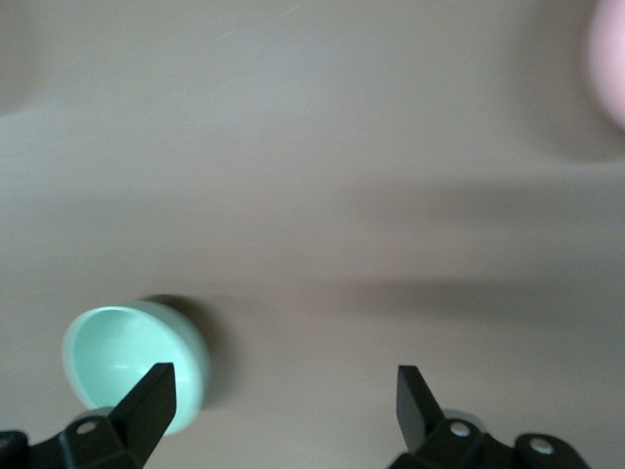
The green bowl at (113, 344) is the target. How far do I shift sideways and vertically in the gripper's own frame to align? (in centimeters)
left: 19.4 cm, down: 7.7 cm

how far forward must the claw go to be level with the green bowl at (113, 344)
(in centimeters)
21.6 cm

